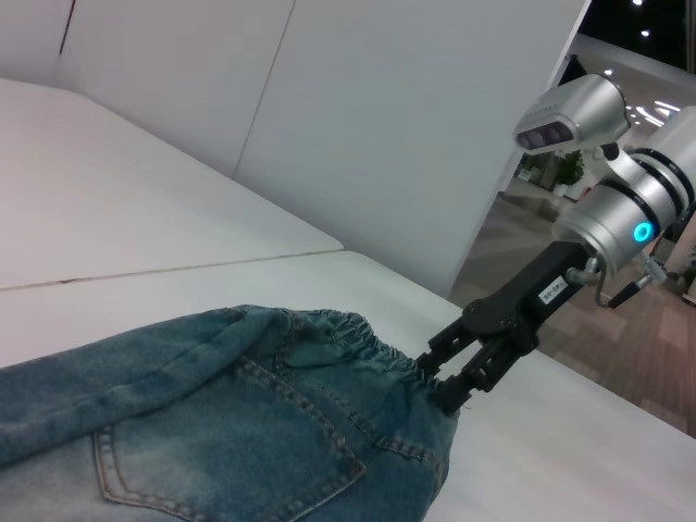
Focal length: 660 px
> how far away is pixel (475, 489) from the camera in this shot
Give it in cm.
45.2
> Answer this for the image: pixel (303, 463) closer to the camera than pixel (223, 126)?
Yep
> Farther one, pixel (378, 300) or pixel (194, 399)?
pixel (378, 300)
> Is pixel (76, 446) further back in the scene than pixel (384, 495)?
Nope
